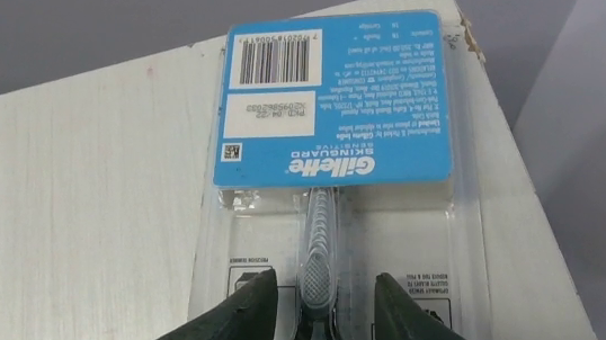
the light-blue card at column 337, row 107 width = 3.1 in
